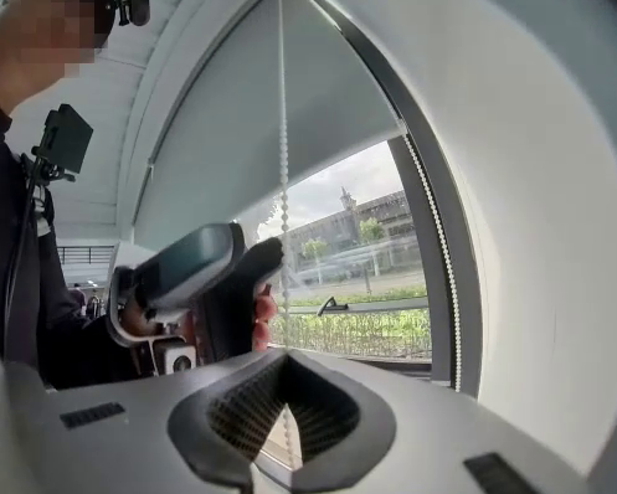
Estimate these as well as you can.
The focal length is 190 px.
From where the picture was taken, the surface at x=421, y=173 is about 26.0 cm away.
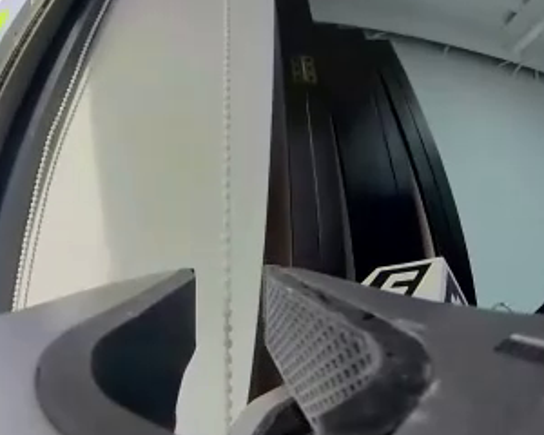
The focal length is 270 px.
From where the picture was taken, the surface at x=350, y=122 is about 48.0 cm away.
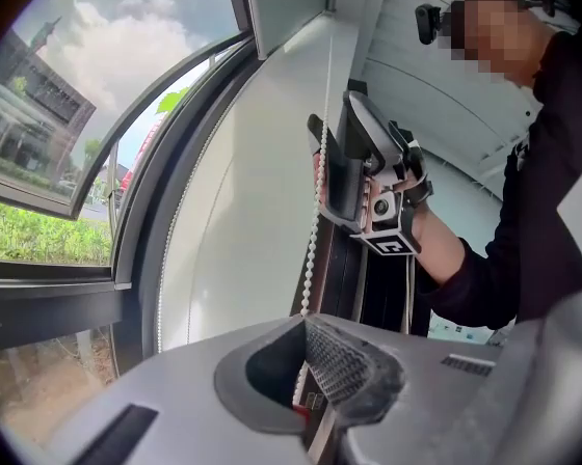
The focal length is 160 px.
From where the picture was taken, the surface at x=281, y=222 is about 24.6 cm away.
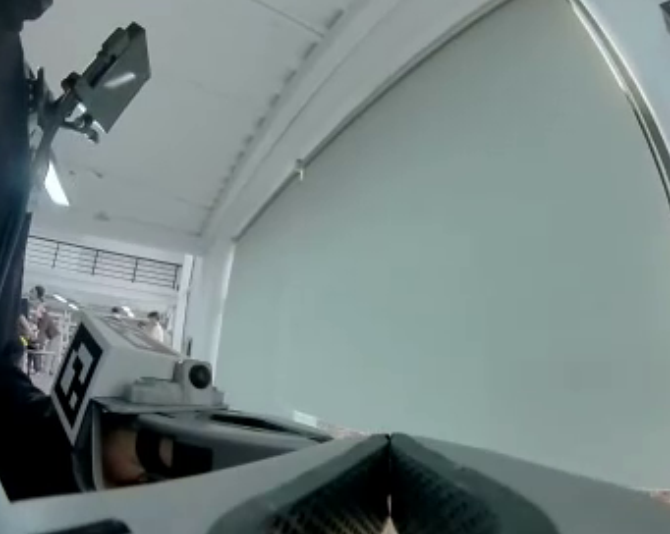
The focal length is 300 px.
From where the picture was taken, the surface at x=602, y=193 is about 51.1 cm away.
